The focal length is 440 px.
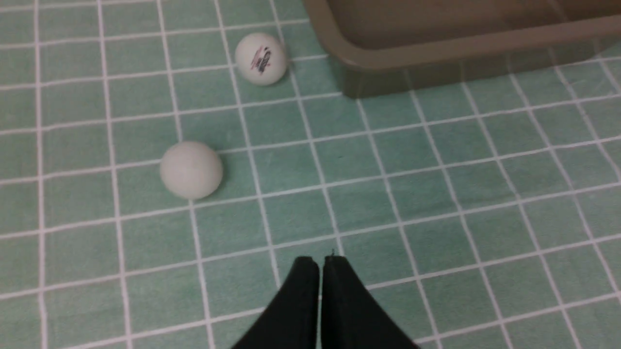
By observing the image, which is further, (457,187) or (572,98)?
(572,98)

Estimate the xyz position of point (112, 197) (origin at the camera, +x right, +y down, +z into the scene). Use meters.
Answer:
(-0.140, 0.012, 0.306)

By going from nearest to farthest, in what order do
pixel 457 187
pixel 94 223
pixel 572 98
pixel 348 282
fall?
1. pixel 348 282
2. pixel 94 223
3. pixel 457 187
4. pixel 572 98

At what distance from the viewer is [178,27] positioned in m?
0.386

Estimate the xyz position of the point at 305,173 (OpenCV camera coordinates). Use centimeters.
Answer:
(-0.6, -0.5, 33.6)

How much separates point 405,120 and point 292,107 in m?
0.096

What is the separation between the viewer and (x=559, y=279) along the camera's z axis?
329mm

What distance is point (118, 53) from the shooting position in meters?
0.364

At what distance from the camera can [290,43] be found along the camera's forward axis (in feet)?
1.293

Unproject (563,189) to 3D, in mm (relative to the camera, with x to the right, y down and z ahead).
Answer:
(210, 8, 370)

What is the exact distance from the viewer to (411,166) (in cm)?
35.2

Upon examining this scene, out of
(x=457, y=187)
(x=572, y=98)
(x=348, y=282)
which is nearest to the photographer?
(x=348, y=282)

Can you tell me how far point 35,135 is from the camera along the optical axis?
0.320 meters

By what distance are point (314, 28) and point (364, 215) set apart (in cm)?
13.7

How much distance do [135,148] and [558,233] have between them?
13.10 inches

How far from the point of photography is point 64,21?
372mm

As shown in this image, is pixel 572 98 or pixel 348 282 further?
pixel 572 98

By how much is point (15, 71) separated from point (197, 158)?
0.177 meters

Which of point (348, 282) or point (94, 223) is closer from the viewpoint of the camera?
point (348, 282)

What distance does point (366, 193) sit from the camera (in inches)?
13.19

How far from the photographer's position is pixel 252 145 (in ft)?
1.117

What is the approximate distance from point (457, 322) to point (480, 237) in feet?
0.227

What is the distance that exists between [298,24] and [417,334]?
284 millimetres
